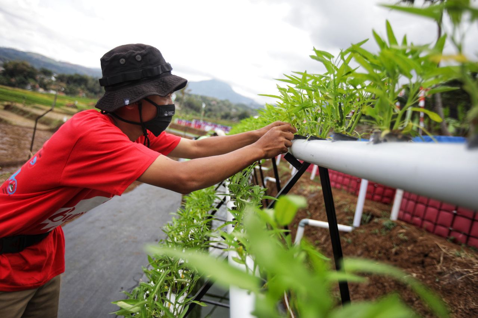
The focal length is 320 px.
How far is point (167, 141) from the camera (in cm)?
119.0
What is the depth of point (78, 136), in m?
0.744
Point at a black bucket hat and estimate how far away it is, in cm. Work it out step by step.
Location: (135, 76)
Opposite edges: (100, 84), (171, 68)
Size in pixels = √((171 - 100)² + (84 - 68)²) = 73 px
True size ≈ 20.4 cm
Depth = focal length · true size / size in pixels = 320 · 20.4 / 73 = 89.4 cm
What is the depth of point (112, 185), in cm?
74.8
